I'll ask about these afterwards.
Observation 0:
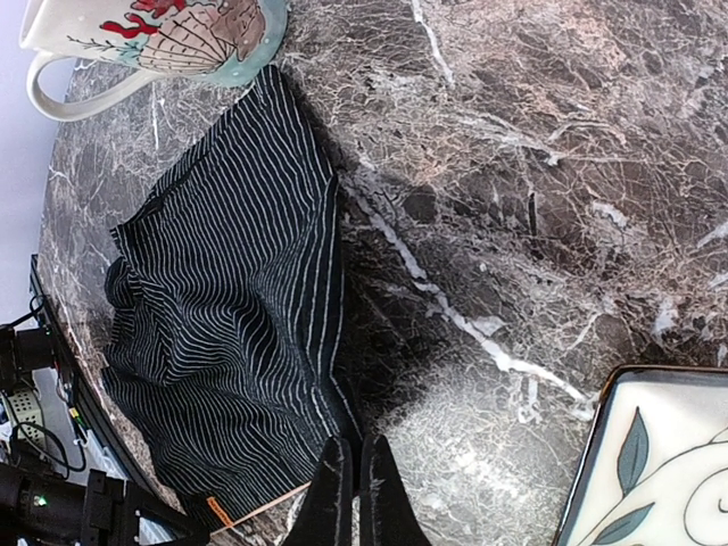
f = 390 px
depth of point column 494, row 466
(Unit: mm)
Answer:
about 155 mm
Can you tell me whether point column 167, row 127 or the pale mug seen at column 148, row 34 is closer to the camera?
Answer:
the pale mug seen at column 148, row 34
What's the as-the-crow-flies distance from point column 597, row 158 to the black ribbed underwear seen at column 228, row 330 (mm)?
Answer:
about 215 mm
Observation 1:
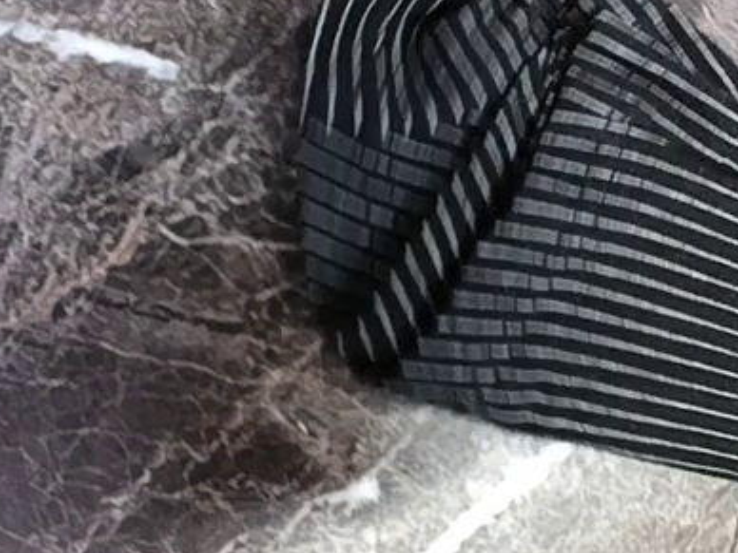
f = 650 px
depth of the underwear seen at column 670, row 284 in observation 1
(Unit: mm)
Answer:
about 149 mm
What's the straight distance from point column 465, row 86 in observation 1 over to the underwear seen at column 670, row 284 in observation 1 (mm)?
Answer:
about 69 mm
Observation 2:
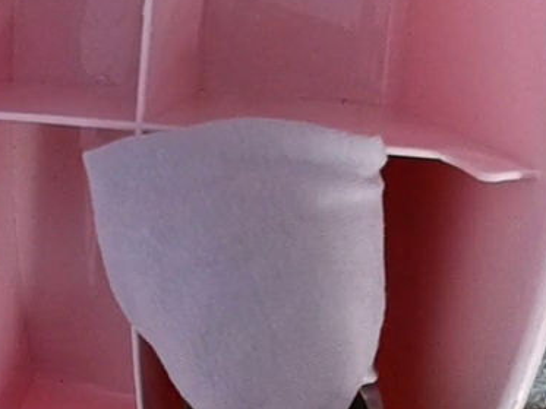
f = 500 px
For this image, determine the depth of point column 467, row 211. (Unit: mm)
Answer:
about 88 mm
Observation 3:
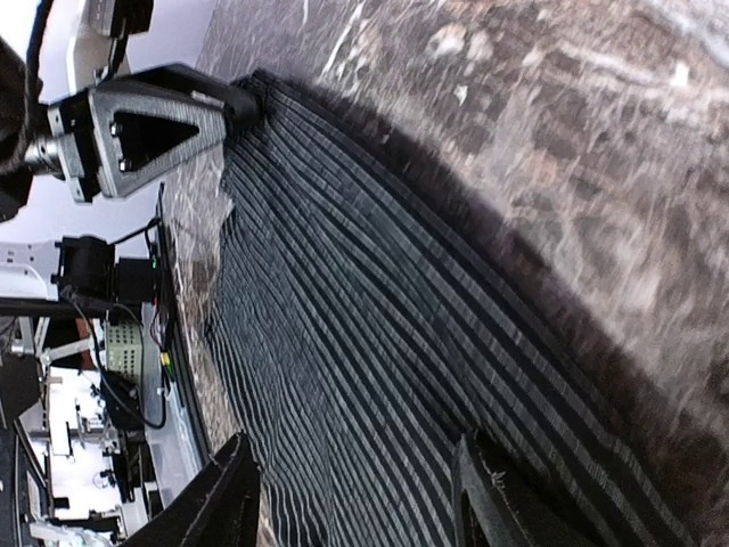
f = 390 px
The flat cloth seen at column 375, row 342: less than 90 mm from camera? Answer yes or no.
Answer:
no
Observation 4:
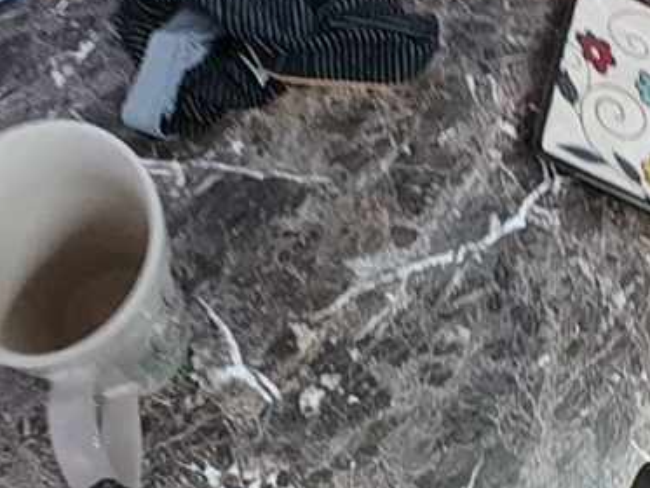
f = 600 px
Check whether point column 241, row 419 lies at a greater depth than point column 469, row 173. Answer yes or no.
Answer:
no
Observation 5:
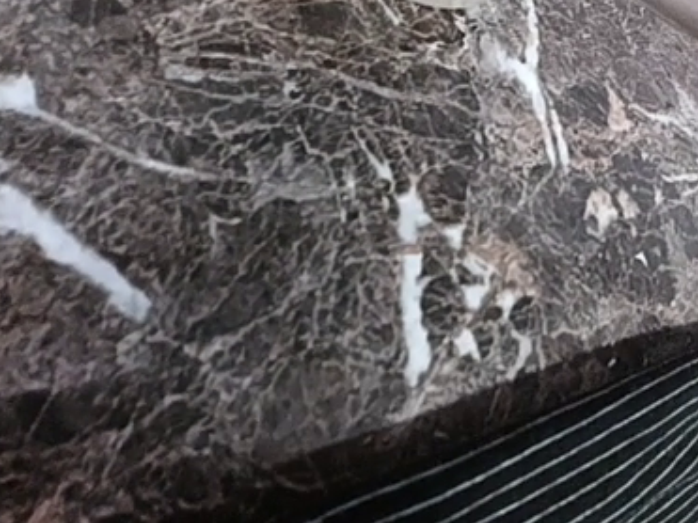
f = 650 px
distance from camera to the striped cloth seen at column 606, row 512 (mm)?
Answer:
about 139 mm
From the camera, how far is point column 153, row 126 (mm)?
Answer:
about 104 mm
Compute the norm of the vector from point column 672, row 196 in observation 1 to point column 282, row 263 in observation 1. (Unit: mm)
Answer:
about 95 mm
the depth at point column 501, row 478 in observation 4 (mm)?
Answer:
about 302 mm
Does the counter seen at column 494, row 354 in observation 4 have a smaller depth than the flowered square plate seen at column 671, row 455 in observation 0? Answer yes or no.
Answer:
no
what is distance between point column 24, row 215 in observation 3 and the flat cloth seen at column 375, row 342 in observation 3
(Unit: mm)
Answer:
about 732 mm
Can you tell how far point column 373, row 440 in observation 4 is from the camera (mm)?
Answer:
about 307 mm
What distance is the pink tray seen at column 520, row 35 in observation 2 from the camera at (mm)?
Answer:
about 69 mm
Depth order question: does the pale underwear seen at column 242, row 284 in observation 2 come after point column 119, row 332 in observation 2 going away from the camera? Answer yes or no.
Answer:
no
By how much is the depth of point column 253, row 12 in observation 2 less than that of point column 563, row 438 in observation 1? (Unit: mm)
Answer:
24 mm
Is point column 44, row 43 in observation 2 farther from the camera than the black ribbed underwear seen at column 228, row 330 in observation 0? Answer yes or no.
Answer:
no
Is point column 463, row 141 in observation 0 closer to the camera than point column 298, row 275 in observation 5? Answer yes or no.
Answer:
no
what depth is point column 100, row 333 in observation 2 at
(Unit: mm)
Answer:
about 156 mm
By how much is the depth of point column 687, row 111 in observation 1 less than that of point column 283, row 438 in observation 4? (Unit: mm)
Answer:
157 mm
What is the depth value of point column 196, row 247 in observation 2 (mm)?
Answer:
about 65 mm
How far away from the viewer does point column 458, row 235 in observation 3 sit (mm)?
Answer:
about 101 mm
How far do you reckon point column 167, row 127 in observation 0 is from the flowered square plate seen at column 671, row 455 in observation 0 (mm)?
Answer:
about 369 mm
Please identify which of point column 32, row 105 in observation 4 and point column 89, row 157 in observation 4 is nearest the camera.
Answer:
point column 89, row 157 in observation 4
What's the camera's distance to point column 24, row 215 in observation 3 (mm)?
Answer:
about 523 mm
